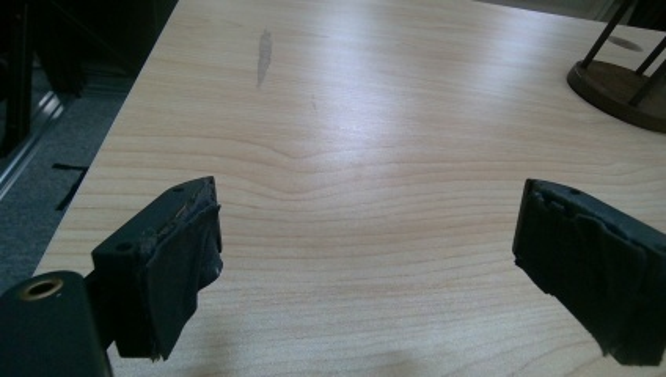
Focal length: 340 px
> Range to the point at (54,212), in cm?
The depth is 93.1 cm.
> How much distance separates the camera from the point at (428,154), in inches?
It's about 7.9 in away.
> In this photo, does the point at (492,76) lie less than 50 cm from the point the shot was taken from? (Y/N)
Y
